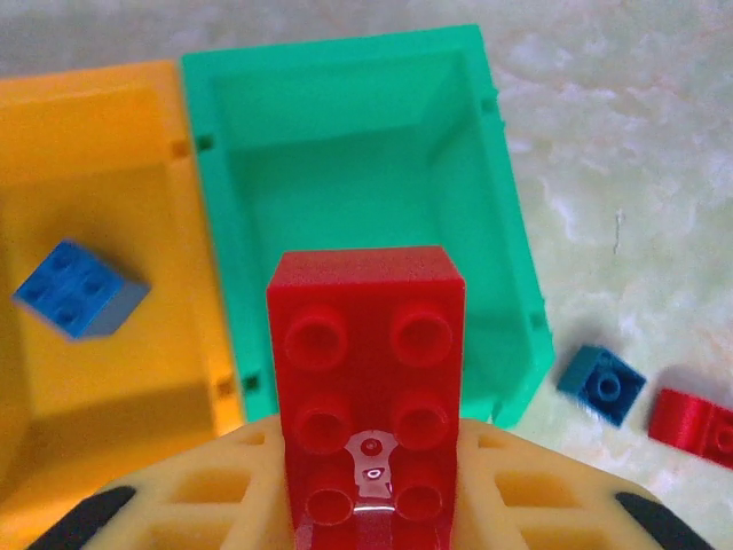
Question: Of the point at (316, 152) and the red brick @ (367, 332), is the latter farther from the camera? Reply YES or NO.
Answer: NO

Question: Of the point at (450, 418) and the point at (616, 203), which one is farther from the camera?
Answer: The point at (616, 203)

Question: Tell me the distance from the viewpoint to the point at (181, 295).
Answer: 0.232 meters

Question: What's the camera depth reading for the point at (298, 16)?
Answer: 0.253 meters

